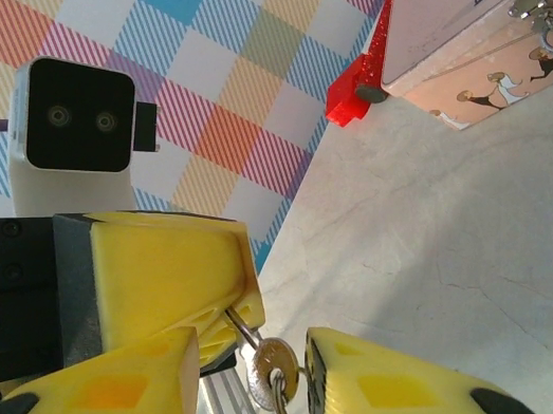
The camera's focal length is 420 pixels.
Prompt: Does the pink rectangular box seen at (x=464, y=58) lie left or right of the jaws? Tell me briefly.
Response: Right, that's it.

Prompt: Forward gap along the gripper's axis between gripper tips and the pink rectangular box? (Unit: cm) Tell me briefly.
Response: Estimated 24.7cm.

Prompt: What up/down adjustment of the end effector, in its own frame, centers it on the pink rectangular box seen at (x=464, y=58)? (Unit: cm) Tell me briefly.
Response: You'd move 2.7cm up.

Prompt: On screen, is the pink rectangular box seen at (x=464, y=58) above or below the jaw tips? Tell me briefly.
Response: In the picture, the pink rectangular box seen at (x=464, y=58) is above the jaw tips.

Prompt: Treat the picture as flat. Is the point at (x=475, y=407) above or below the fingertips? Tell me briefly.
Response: In the picture, the point at (x=475, y=407) is below the fingertips.

